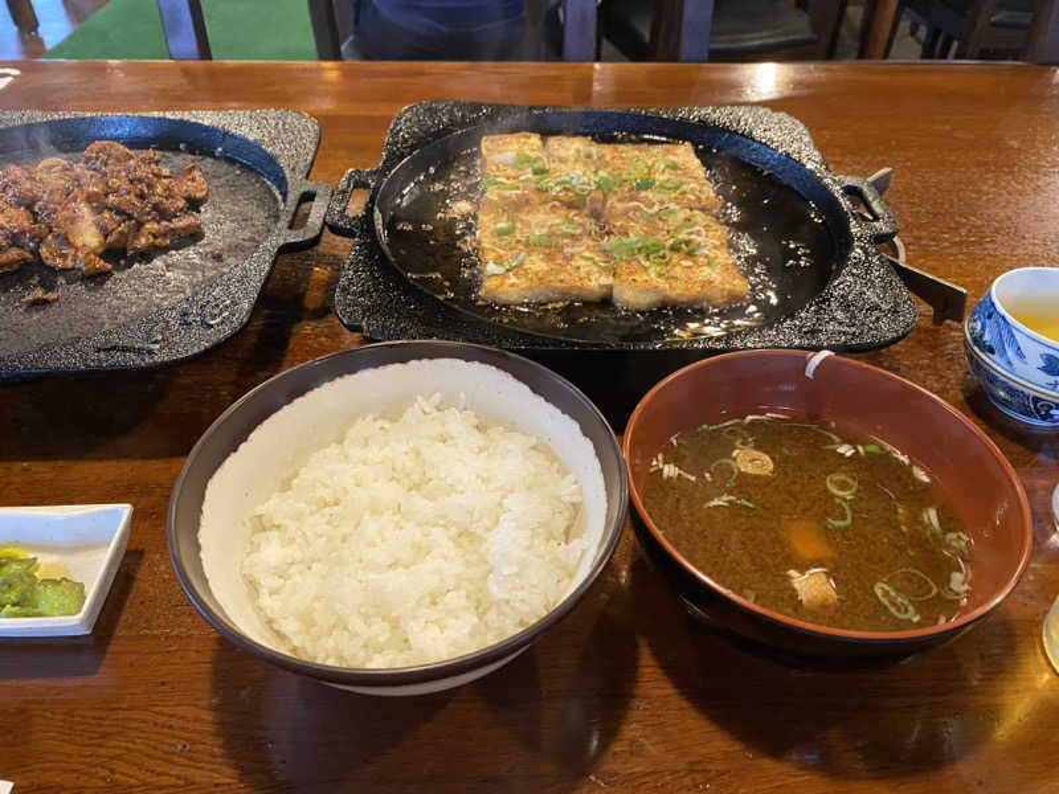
How wide is the bowl of white rice at <399, 512>, so I know how far to open the claw?
Answer: My estimate is 14.6 cm.
Could you tell me the width of the white rice at <414, 540>?
Answer: Somewhere near 10.8 cm.
Estimate how far the white rice at <414, 540> lies from the bowl of white rice at <399, 512> in the physical scene.
Answer: Somewhere around 1.6 cm.
